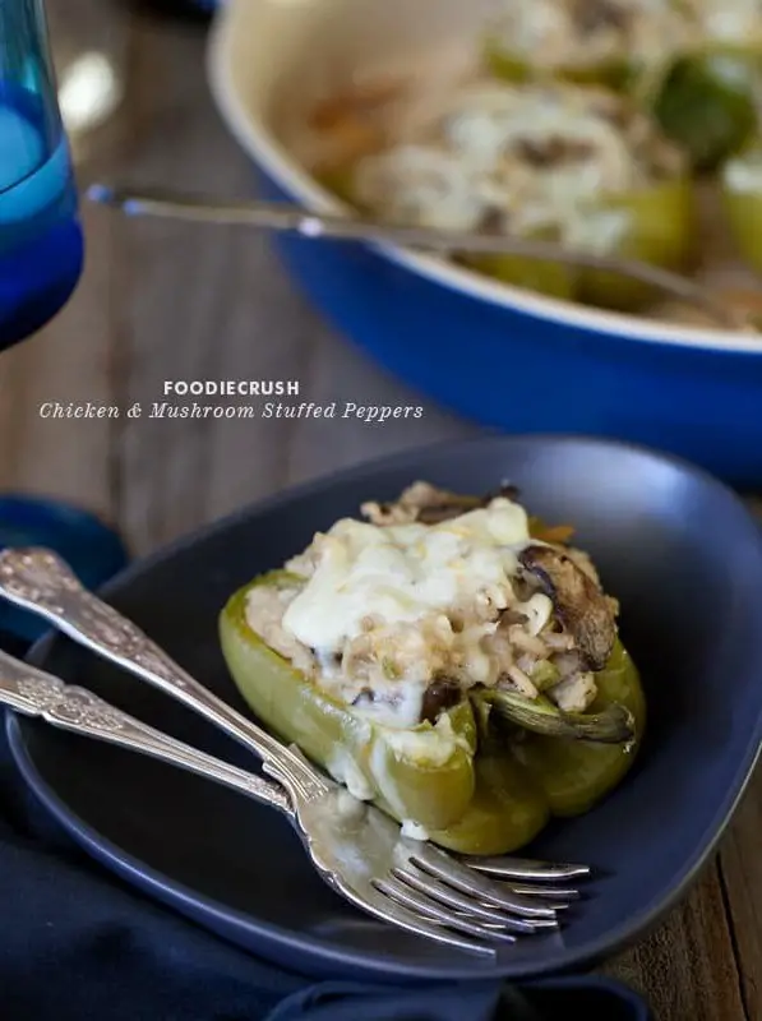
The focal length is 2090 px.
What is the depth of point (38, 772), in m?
0.47
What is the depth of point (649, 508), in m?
0.54
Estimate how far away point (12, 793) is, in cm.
49.3
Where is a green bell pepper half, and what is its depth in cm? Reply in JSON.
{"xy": [434, 766], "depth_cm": 45.1}
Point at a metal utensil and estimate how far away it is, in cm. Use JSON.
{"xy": [402, 235], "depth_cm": 59.8}
